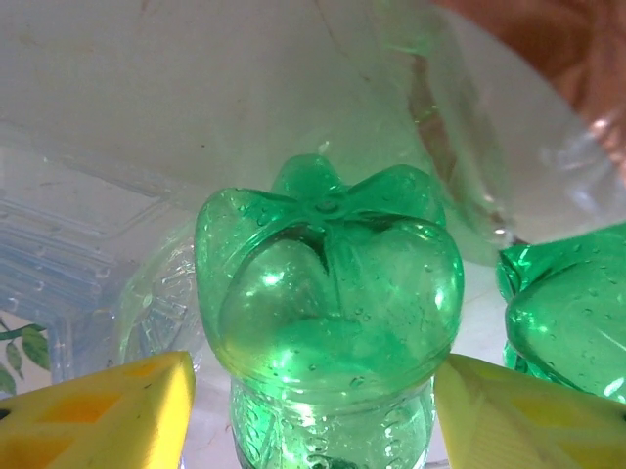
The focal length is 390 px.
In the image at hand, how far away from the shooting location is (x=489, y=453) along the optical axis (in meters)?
0.07

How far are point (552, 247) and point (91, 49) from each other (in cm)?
13.6

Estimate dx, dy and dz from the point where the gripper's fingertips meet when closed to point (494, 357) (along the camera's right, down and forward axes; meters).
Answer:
(0.066, 0.012, 0.047)

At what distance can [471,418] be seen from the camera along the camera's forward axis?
2.96 inches

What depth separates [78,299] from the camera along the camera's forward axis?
6.28 inches

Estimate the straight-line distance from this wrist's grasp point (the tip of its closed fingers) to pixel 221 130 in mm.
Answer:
71

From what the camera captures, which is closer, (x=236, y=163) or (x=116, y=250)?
(x=236, y=163)

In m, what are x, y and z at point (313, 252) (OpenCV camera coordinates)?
(0.000, 0.004, 0.078)

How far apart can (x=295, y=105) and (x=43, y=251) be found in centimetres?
11.9

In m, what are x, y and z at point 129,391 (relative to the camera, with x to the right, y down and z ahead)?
(-0.034, 0.029, 0.071)

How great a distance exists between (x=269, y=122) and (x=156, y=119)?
3.4 cm

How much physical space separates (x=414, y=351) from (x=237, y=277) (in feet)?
0.13

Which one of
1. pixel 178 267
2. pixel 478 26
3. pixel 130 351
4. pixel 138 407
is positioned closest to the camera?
pixel 138 407

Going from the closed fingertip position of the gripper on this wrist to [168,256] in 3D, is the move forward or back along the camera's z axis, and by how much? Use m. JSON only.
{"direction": "forward", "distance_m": 0.046}

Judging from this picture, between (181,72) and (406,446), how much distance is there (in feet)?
0.36

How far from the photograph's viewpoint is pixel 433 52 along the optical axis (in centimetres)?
9.1

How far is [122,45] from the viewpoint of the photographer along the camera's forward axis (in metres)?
0.10

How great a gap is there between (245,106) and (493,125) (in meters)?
0.07

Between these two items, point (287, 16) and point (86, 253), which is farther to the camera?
point (86, 253)

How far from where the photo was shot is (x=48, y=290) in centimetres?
16.0

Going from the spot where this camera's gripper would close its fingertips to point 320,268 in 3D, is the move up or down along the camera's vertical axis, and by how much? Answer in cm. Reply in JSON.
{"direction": "up", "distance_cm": 2.7}

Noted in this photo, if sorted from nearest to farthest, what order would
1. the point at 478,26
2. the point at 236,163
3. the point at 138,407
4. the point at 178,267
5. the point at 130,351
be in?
1. the point at 138,407
2. the point at 478,26
3. the point at 236,163
4. the point at 178,267
5. the point at 130,351

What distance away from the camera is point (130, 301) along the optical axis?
0.15 meters

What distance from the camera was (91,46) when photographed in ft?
0.34

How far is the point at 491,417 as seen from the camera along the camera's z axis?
6.8 cm

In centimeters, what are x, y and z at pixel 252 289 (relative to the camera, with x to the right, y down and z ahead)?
(-1.2, 1.1, 7.9)
